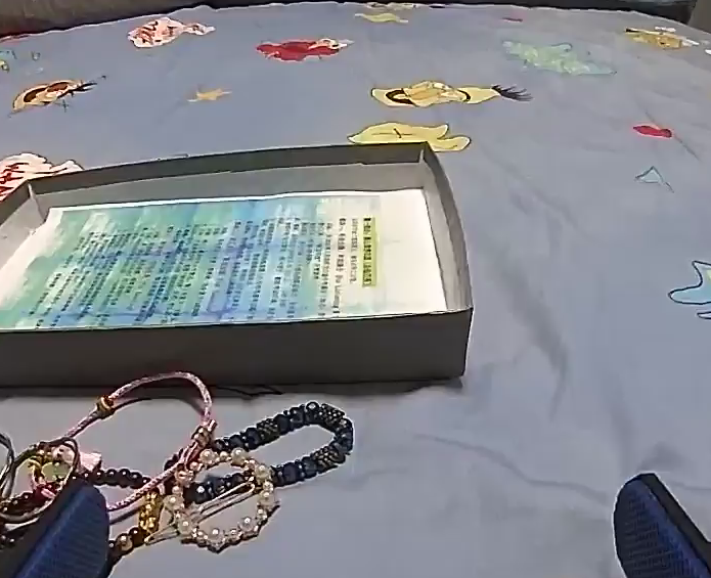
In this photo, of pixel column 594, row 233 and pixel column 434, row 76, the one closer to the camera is pixel column 594, row 233.
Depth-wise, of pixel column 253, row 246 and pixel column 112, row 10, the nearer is pixel column 253, row 246.
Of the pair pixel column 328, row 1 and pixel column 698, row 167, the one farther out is pixel column 328, row 1.
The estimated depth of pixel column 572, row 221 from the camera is 38 centimetres.
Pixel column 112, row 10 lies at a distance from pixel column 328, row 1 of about 43 centimetres.
